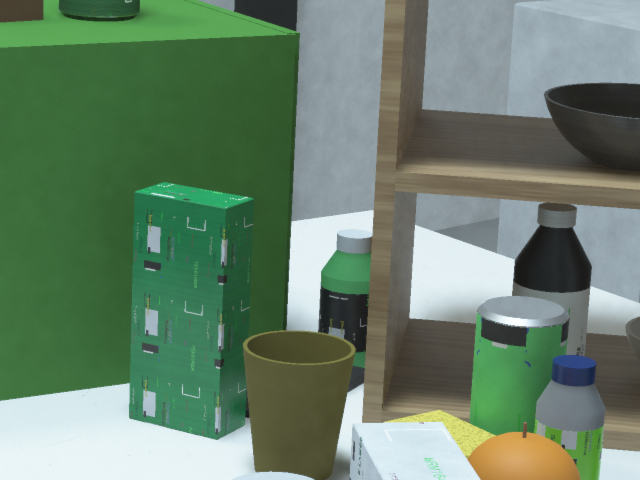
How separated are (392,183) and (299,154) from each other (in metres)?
3.815

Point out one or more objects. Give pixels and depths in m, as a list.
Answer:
- can (514,360): 1.456 m
- box (190,308): 1.523 m

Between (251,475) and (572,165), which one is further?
(572,165)

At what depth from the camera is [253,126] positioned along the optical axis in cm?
165.3

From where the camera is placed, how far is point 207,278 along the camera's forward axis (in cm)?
151.0

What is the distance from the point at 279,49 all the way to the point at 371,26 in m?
3.798

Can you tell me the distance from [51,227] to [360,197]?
396.3cm

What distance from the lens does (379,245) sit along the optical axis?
1.541 metres

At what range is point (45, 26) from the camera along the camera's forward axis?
1.631 meters

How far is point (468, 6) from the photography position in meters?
5.669

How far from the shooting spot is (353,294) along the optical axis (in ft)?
5.566

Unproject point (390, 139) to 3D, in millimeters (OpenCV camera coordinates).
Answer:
(52, -74, 1520)

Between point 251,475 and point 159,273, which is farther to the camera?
point 159,273

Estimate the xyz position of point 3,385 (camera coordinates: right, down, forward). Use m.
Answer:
(-0.245, 0.112, 1.596)

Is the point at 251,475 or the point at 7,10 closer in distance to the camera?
the point at 251,475

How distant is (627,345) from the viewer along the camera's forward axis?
1766mm

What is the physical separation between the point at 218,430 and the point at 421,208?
4.202 m

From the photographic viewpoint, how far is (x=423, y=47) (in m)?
1.723
